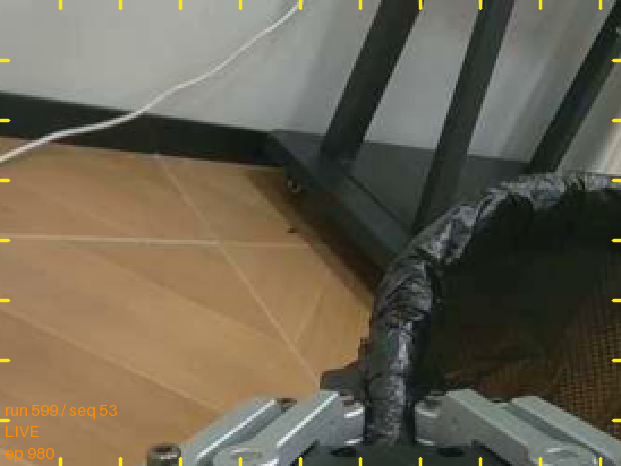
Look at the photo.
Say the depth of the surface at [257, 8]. 1035 mm
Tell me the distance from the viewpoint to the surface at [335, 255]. 1029 mm
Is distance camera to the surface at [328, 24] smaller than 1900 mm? Yes
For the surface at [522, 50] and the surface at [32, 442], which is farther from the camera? The surface at [522, 50]
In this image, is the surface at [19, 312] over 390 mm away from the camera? Yes
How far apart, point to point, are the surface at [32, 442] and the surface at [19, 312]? 162 mm
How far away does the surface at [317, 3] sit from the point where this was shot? 1080 mm
